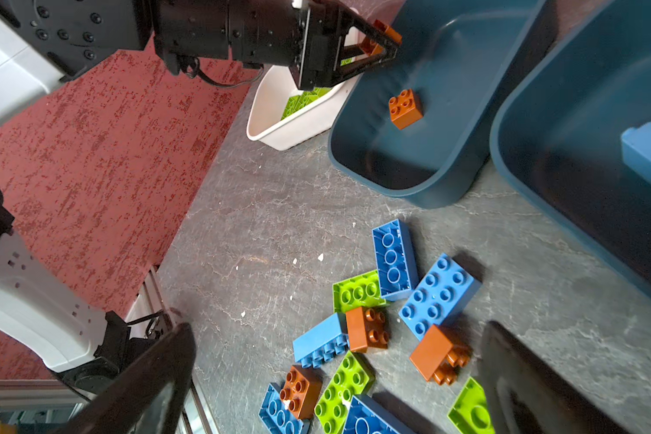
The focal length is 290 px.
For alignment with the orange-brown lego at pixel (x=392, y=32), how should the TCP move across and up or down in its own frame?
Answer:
2.4 in right; 3.0 in up
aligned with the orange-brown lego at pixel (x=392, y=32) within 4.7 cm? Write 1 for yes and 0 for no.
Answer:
0
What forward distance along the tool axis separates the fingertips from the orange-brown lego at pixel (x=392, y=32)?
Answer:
9.7 in
